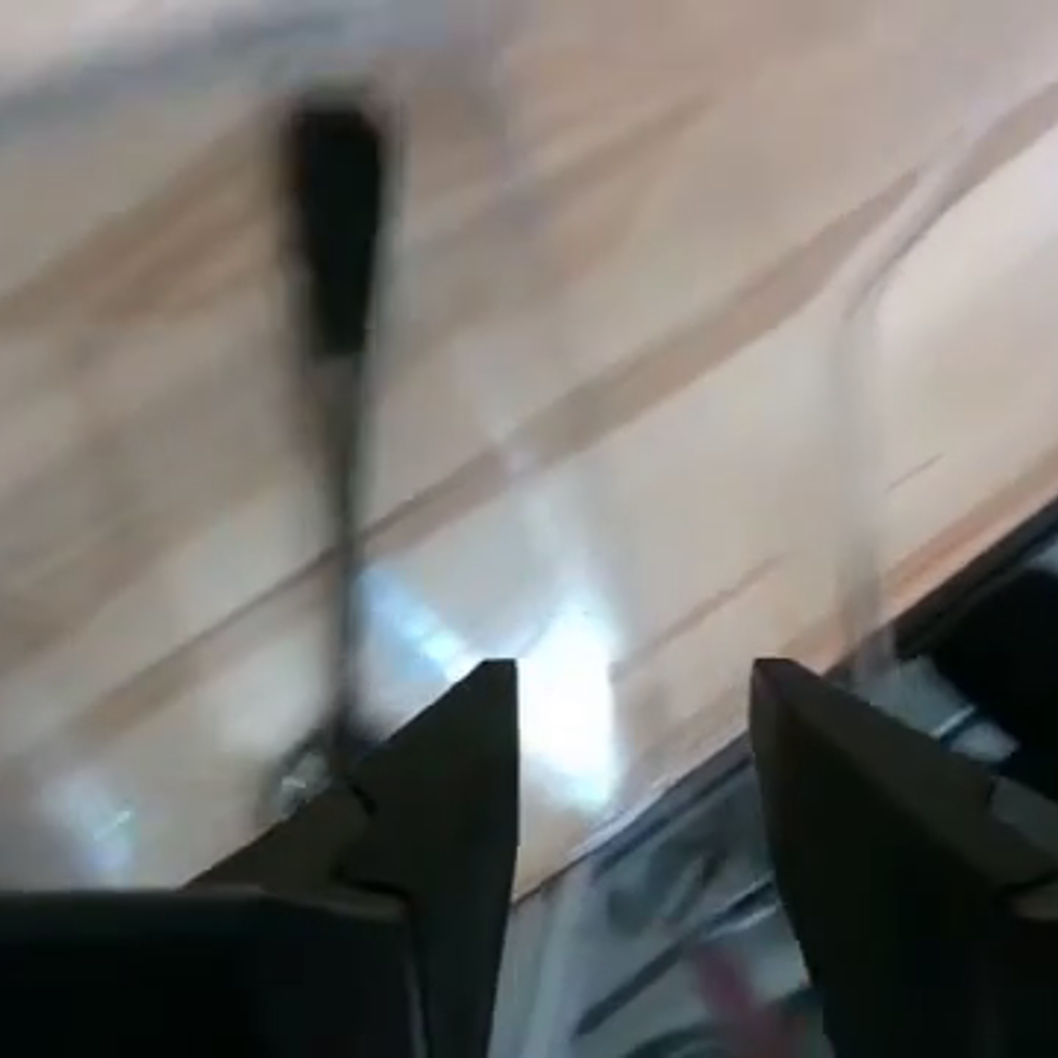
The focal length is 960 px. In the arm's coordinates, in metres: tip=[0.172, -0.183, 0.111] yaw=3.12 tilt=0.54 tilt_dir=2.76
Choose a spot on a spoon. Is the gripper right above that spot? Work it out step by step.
Spoon: pixel (336, 442)
Going straight down, the gripper lands at: (326, 384)
Error right in the image ≈ 0.001 m
Error up in the image ≈ -0.014 m
Image right, in the arm's axes = (cos(yaw), sin(yaw)) = (cos(3.12), sin(3.12)) = (-1.000, 0.022)
Image up, in the arm's axes = (-sin(yaw), cos(yaw)) = (-0.022, -1.000)
Move = error right × image right + error up × image up = 0.001 × (-1.000, 0.022) + (-0.014) × (-0.022, -1.000) = (-0.001, 0.014) m
Target = tip + move = (0.172, -0.183) + (-0.001, 0.014) = (0.171, -0.169) m
Distance to move = √((-0.001)² + 0.014²) = 0.014 m
Lined up (within 0.02 m)? 0.014 < 0.02, so yes
